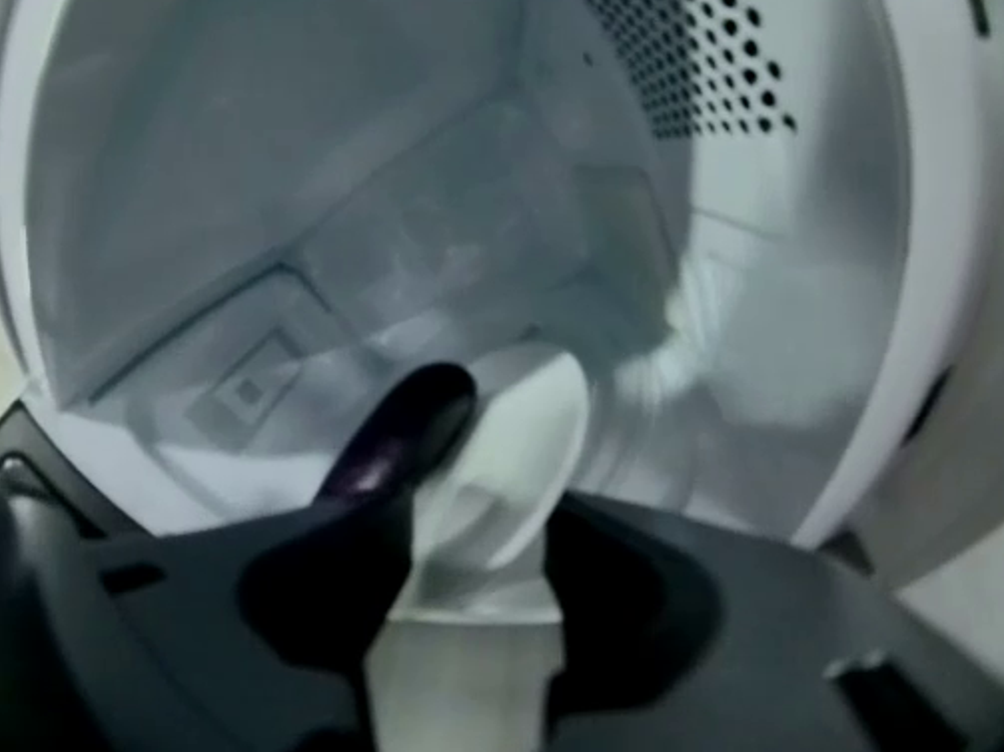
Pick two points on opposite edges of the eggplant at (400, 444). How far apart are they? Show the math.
Actual span ≈ 3.6 cm
Edge pixels: (367, 417), (430, 469)
Span in pixels = √((430 − 367)² + (469 − 417)²) = 82 px
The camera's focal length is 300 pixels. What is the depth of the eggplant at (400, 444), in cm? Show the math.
Distance = focal length × actual span ÷ span in pixels = 300 × 3.6 ÷ 82 = 13.2 cm
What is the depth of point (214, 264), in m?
0.176
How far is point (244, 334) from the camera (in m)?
0.232
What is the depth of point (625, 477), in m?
0.104
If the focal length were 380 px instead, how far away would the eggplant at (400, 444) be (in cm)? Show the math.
Distance = focal length × actual span ÷ span in pixels = 380 × 3.6 ÷ 82 = 16.7 cm
